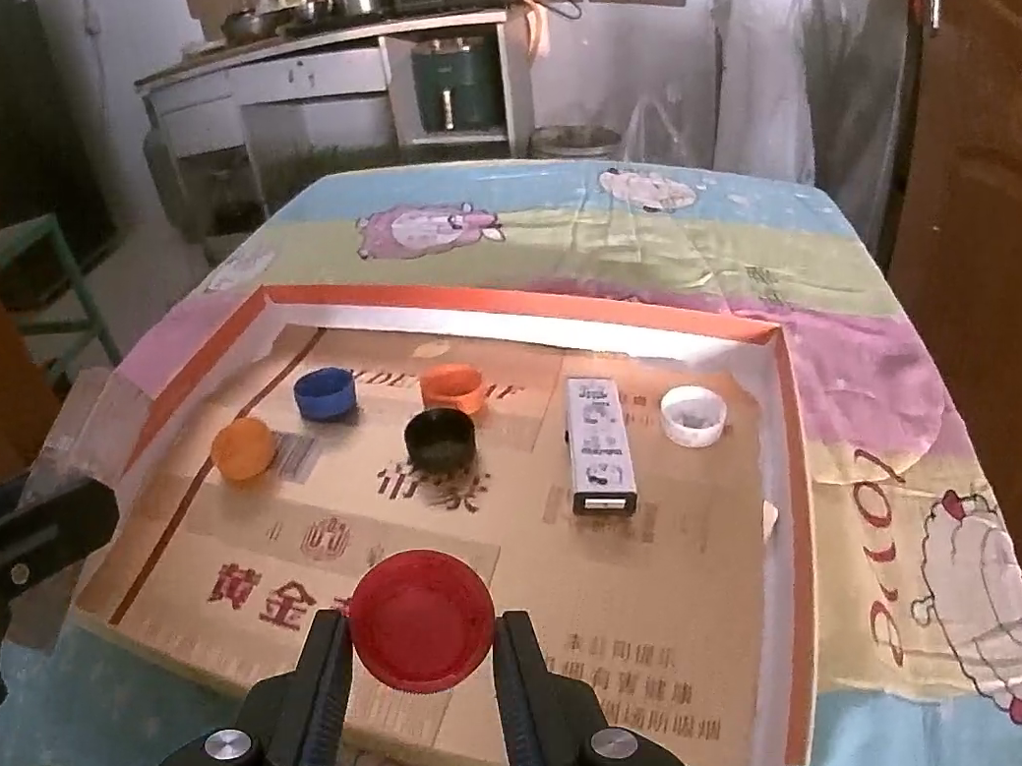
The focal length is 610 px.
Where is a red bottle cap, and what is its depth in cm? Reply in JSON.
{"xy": [426, 619], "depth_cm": 12.5}
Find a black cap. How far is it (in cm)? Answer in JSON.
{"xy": [441, 438], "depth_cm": 26.0}
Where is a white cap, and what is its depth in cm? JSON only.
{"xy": [691, 413], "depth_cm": 25.5}
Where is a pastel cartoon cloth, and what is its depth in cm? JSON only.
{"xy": [921, 408], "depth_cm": 24.9}
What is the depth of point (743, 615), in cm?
19.5
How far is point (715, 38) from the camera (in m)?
1.390
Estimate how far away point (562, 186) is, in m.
0.485
